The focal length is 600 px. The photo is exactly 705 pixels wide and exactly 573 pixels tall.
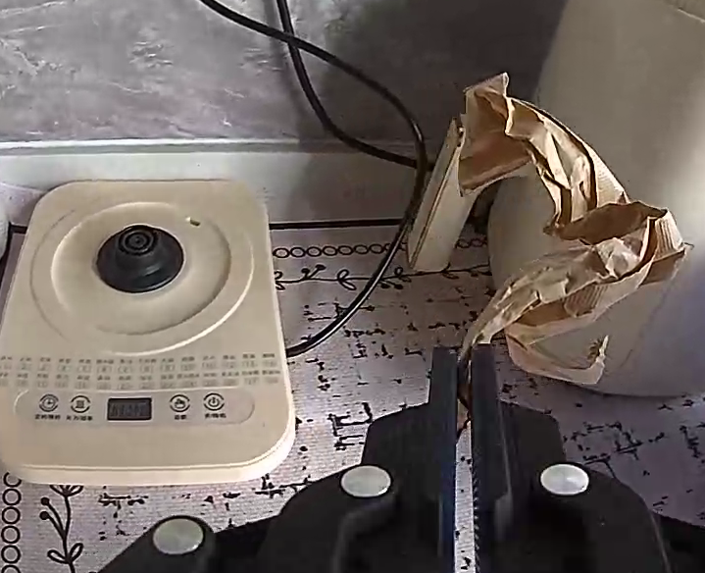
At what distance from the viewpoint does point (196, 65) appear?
38.2 centimetres

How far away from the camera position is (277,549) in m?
0.072

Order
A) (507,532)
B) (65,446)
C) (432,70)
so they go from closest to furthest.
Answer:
(507,532) < (65,446) < (432,70)

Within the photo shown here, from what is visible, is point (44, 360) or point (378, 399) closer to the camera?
point (44, 360)

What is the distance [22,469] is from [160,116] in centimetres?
25.6

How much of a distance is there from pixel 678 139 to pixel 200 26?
298 millimetres

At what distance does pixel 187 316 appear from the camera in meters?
0.341

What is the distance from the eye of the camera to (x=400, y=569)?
7.3 cm

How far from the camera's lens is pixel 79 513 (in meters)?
0.273

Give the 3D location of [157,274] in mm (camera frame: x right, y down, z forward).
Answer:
(-119, -5, 353)

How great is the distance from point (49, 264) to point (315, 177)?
20.4 cm

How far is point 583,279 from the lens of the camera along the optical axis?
0.425 feet

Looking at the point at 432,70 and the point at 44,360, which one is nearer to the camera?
the point at 44,360

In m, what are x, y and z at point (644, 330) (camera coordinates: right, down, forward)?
(0.163, 0.028, 0.311)

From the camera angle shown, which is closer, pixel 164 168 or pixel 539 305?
pixel 539 305

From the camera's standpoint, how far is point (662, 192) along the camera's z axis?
260 millimetres

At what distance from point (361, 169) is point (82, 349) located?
24.5 centimetres

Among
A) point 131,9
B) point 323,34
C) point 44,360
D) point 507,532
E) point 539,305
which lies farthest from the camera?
point 323,34

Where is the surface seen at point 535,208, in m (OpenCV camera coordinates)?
(0.109, -0.046, 0.346)

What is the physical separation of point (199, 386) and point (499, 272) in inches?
8.32

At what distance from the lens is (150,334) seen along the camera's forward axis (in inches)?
12.87

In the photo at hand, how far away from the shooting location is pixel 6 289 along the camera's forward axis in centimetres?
36.3

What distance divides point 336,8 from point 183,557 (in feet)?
1.217
